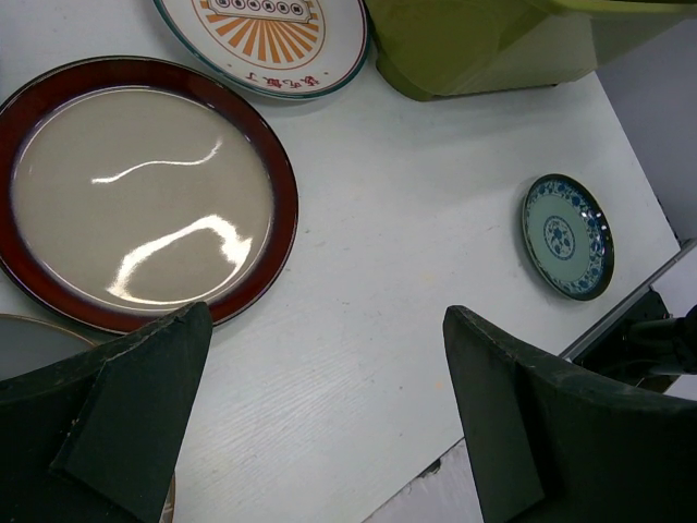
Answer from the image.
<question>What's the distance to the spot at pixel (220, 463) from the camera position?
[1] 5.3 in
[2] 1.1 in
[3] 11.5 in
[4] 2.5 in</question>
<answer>[3]</answer>
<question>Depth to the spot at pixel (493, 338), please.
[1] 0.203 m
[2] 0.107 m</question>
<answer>[2]</answer>
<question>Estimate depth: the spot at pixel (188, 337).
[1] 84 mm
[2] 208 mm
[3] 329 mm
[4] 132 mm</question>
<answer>[4]</answer>
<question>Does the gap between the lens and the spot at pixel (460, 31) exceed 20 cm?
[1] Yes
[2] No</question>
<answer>[1]</answer>
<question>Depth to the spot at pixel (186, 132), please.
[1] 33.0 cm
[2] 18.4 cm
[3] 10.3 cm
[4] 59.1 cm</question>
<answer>[1]</answer>
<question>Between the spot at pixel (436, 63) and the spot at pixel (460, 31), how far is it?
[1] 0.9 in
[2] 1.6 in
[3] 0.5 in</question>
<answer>[2]</answer>
